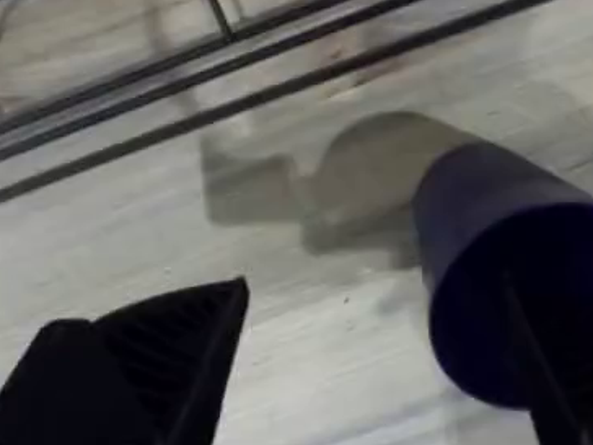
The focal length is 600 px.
- Is it more than 650 mm from the camera to the surface at (44, 268)? Yes or no?
= No
- Is it more than 100 mm from the camera to the surface at (224, 245)? Yes or no?
= Yes
- Is it more than 150 mm from the camera to the surface at (382, 377)? Yes or no?
= Yes
- Is it more than 200 mm from the camera to the surface at (396, 312)? Yes or no?
= Yes
- Is it more than 600 mm from the camera to the surface at (351, 202)? Yes or no?
= No
- Is it more than 390 mm from the camera to the surface at (328, 219)? Yes or no?
= No
